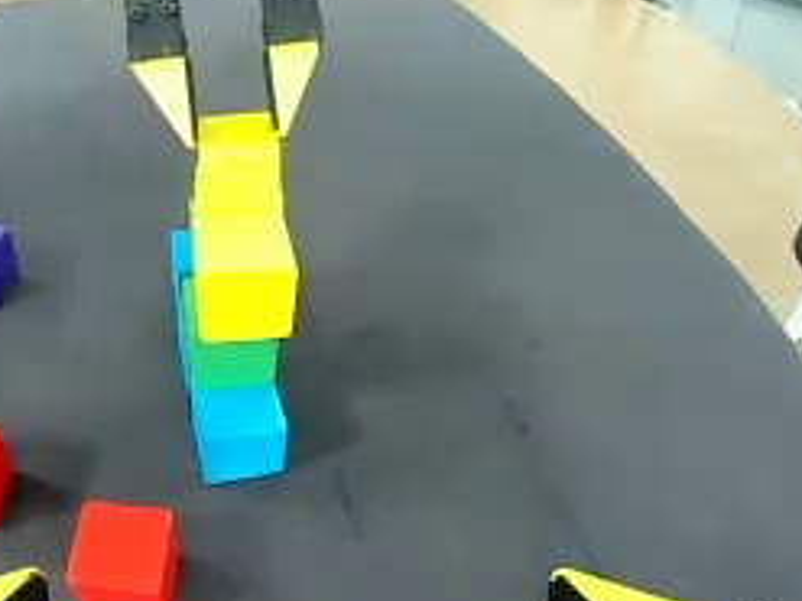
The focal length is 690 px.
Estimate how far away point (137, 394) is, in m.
0.28
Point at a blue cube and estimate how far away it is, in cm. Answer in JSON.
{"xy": [241, 427], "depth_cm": 23.9}
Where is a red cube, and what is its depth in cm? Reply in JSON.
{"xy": [125, 550], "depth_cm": 19.8}
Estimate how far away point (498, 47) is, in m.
0.60
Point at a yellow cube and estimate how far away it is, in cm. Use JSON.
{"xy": [248, 274], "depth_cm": 20.5}
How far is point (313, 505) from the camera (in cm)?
25.0
